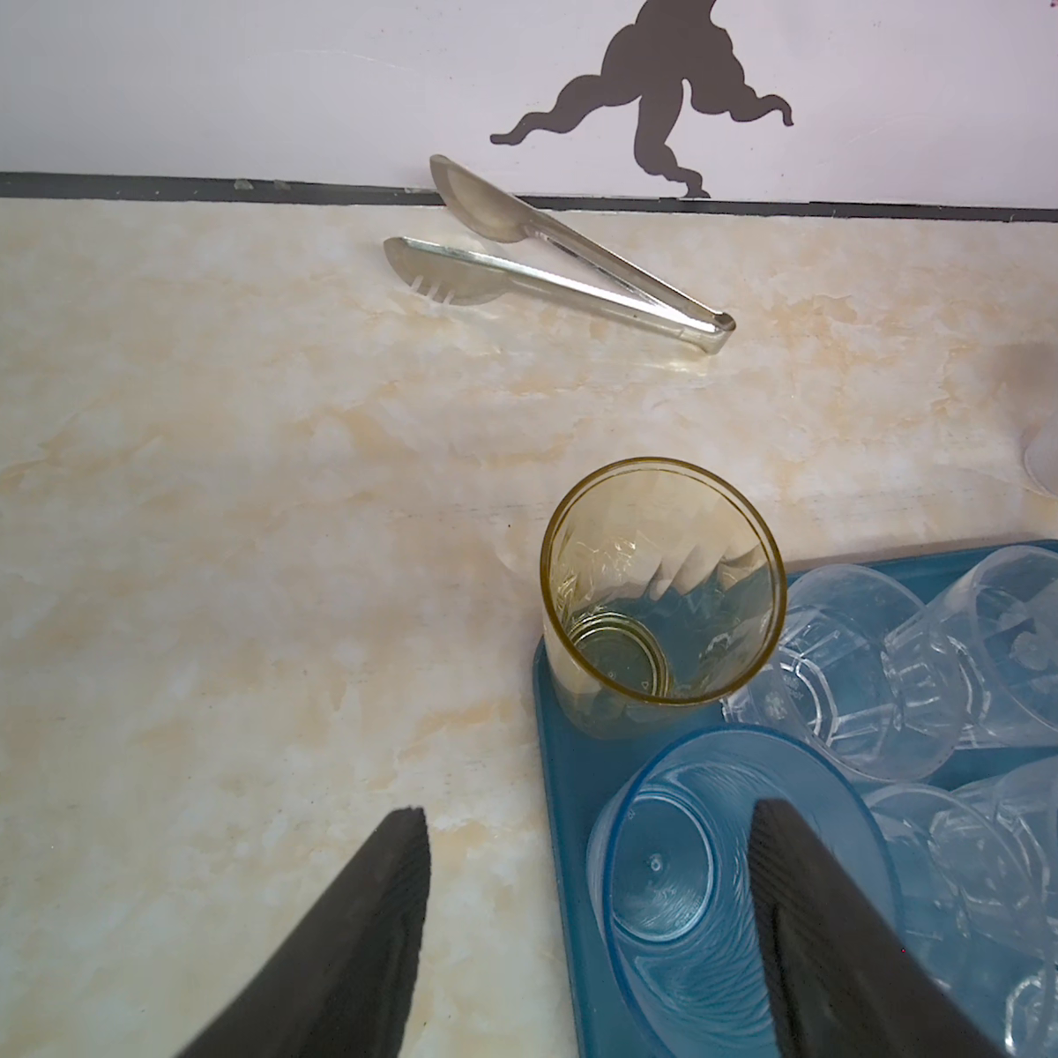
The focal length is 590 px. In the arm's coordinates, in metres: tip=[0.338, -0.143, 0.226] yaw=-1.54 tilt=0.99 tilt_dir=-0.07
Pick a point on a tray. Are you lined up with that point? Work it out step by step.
Tray: pixel (584, 765)
Where the gripper would land if lowered straight down: (520, 856)
Gap right in the picture ≈ 0.030 m
Gap up in the picture ≈ 0.037 m
Picture right, in the arm's axes = (cos(yaw), sin(yaw)) = (cos(-1.54), sin(-1.54)) = (0.031, -1.000)
Picture up, in the arm's axes = (-sin(yaw), cos(yaw)) = (1.000, 0.031)
Move = gap right * picture right + gap up * picture up = 0.030 * (0.031, -1.000) + 0.037 * (1.000, 0.031) = (0.038, -0.029) m
Target = tip + move = (0.338, -0.143) + (0.038, -0.029) = (0.376, -0.172) m
Length of the move = sqrt(0.038^2 + (-0.029)^2) = 0.048 m
Lined up (within 0.02 m)? 0.048 >= 0.02, so no
